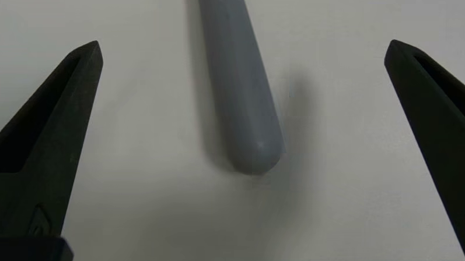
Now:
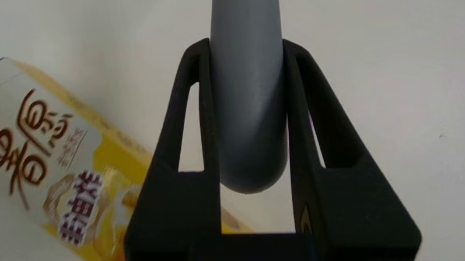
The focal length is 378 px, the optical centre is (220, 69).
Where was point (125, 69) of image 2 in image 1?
out of view
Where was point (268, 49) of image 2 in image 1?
moved
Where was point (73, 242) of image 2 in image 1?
out of view
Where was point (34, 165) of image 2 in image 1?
out of view
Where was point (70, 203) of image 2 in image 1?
out of view
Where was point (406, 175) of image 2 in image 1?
out of view
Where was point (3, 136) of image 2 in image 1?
out of view
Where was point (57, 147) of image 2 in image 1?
out of view
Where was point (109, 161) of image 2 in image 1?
out of view
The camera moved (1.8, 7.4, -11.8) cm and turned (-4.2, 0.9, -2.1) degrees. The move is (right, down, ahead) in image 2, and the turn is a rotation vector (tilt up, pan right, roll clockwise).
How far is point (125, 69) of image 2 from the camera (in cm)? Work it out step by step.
Same point in image 1: out of view, so can't triangulate
Estimated depth ≈ 27.5 cm
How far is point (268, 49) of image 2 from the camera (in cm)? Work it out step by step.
Same point in image 1: it moved, so can't triangulate
Estimated depth ≈ 11.4 cm
